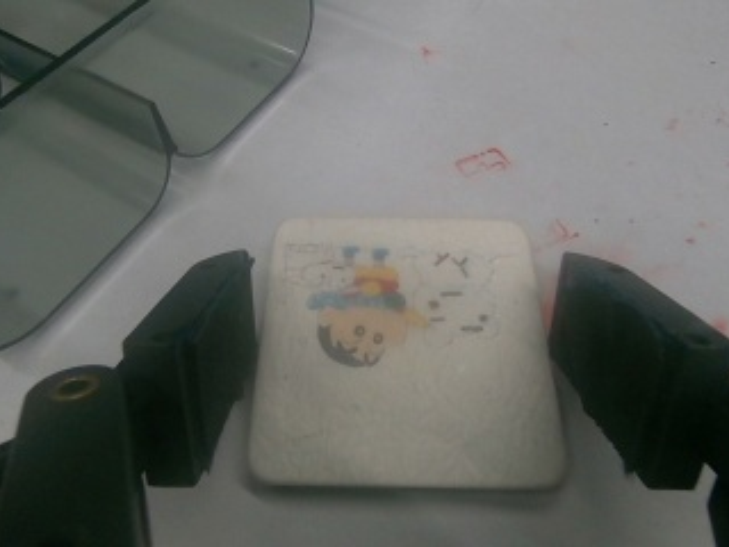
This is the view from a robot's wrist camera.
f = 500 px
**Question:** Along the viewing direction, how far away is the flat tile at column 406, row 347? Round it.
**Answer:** 10 centimetres

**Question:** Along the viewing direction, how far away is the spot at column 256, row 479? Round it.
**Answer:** 9 centimetres

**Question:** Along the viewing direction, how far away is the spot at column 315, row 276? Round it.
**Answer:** 11 centimetres

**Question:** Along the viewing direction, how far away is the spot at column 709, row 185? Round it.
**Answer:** 13 centimetres

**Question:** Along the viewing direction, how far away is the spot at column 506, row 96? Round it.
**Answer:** 14 centimetres

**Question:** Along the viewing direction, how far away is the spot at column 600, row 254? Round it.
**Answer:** 12 centimetres

